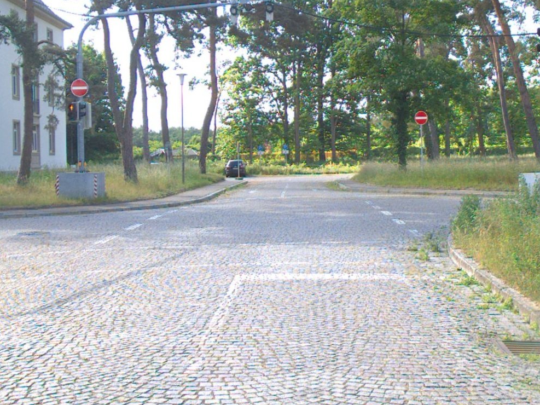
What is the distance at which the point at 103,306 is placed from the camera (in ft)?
31.7

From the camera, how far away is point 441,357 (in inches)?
269

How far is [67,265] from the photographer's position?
1413 centimetres

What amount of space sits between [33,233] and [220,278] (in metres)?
9.66

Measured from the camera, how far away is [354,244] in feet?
49.9

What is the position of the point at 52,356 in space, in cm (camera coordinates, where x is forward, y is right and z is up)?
(729, -174, -118)

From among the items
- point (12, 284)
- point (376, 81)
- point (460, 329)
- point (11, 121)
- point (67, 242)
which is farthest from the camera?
point (11, 121)

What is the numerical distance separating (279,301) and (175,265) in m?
4.04

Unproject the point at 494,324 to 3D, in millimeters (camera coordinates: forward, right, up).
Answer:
(8371, 2135, -1107)

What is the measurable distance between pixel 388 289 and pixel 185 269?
10.9 ft

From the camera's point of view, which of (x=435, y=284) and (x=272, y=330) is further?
(x=435, y=284)

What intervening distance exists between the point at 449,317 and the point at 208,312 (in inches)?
93.4

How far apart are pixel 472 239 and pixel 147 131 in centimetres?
3965

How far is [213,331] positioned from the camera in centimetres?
786

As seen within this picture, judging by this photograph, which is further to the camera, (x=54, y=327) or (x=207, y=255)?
(x=207, y=255)

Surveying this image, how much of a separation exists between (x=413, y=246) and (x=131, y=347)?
26.8 ft

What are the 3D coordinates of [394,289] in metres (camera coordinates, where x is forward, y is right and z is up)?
(10.34, 1.46, -0.97)

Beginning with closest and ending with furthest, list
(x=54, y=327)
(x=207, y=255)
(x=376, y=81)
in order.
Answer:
(x=54, y=327) → (x=207, y=255) → (x=376, y=81)

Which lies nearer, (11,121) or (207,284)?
(207,284)

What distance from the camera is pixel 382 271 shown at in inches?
464

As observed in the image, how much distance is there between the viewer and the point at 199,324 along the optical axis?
27.3 ft

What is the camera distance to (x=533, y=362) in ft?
23.1

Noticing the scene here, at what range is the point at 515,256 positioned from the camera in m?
10.3
